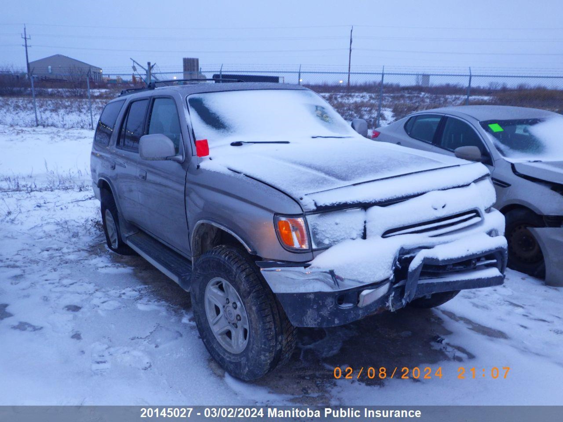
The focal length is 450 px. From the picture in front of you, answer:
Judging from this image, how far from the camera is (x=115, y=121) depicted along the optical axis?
16.0 ft

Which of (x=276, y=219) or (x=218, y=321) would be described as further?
(x=218, y=321)

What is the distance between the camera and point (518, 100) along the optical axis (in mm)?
17312

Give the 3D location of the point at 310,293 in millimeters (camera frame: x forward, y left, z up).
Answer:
(2346, -151, -428)

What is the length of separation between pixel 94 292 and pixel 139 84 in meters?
22.4

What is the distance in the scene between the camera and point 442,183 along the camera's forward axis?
2.77m

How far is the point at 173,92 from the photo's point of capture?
377 cm

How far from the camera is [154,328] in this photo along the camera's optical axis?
11.6 ft

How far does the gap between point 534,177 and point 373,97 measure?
1971 cm

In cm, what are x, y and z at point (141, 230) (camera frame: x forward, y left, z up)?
(455, 141, -19)

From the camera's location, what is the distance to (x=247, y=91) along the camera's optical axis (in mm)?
3959

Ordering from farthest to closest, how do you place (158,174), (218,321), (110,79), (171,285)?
(110,79) → (171,285) → (158,174) → (218,321)

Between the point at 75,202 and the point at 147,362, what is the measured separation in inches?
203

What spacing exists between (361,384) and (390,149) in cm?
173

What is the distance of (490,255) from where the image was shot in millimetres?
2785

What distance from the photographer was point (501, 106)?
5918 millimetres

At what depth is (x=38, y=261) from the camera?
496 centimetres

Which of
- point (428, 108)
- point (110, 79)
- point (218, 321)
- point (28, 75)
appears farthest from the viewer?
point (110, 79)

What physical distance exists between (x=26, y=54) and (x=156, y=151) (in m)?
62.5

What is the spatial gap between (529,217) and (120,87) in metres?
33.2

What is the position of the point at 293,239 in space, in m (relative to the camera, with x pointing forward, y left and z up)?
(2.39, -0.06, -0.15)

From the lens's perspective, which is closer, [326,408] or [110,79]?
[326,408]
